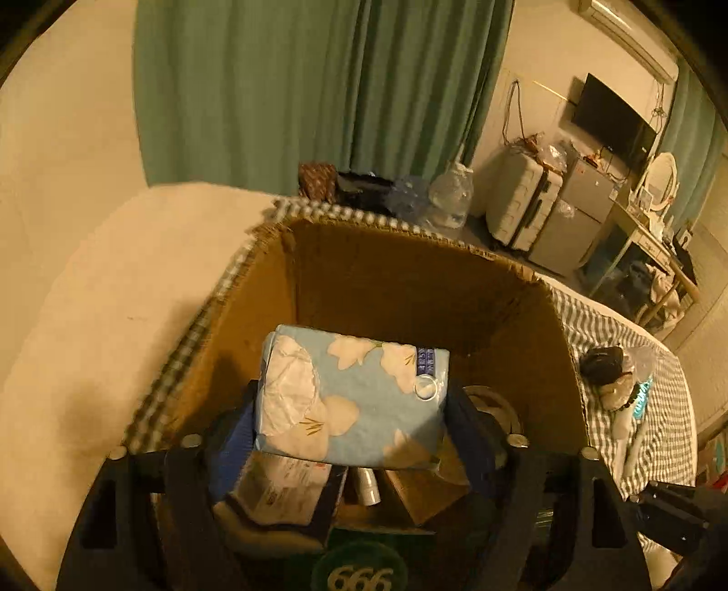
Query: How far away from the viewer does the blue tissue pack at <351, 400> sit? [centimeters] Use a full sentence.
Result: The z-distance from the camera to the blue tissue pack at <351, 400> is 9.3 centimeters.
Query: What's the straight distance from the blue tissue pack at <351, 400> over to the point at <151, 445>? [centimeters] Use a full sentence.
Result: The estimated distance from the point at <151, 445> to the blue tissue pack at <351, 400> is 23.0 centimeters.
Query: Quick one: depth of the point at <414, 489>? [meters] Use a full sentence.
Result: The point at <414, 489> has a depth from the camera of 0.193 meters.
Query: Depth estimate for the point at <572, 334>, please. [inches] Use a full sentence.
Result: Relative to the camera, the point at <572, 334> sits at a depth of 13.5 inches.
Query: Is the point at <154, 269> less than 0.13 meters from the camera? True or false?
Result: False
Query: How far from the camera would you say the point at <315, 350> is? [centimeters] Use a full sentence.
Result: The range from the camera to the point at <315, 350> is 9.8 centimeters.
